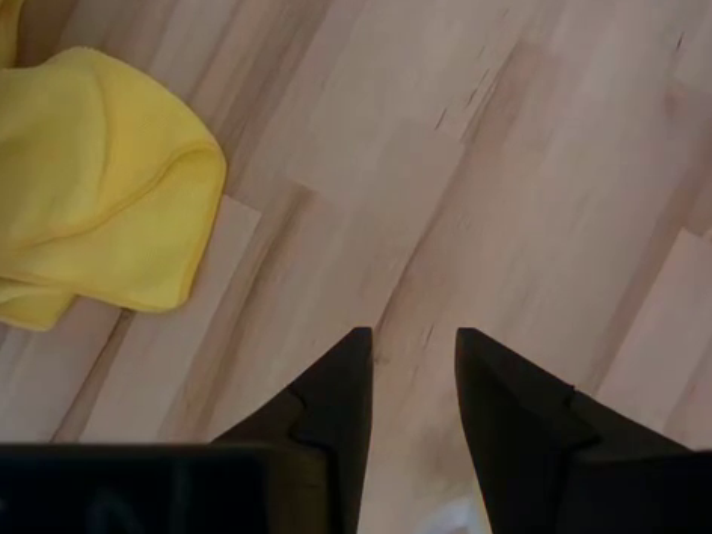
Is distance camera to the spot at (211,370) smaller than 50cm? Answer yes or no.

Yes

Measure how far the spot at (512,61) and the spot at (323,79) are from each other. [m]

0.113m

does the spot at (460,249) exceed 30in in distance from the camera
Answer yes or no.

No

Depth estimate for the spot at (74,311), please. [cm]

30.3cm

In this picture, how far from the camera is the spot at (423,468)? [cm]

29.5cm

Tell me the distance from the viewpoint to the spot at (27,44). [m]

0.301m

